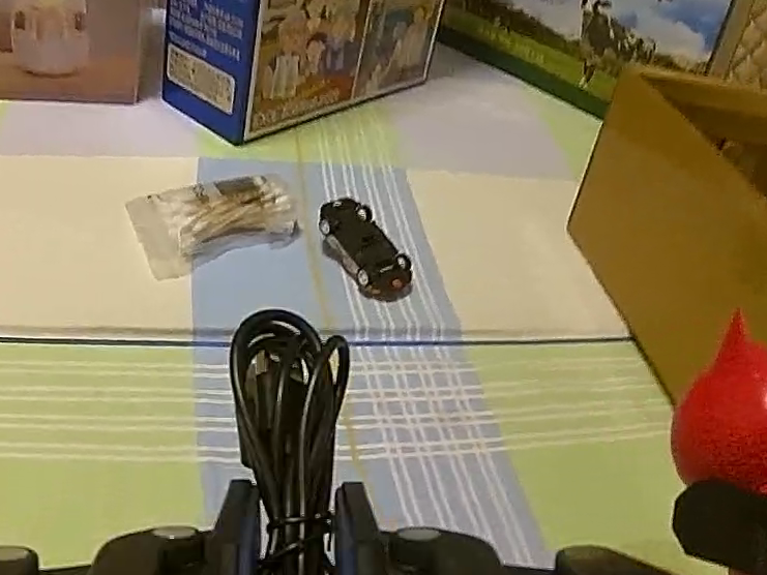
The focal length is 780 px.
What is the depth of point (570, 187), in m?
0.564
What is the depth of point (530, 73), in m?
0.695
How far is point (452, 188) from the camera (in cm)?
53.3
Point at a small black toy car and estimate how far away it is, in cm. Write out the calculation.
Position in the image: (383, 275)
Opposite edges: (327, 203), (400, 295)
Span in the image = √((400 - 327)² + (295 - 203)²) = 117 px
Actual span ≈ 6.9 cm
Depth = focal length × actual span / span in the image = 780 × 6.9 / 117 = 46.0 cm
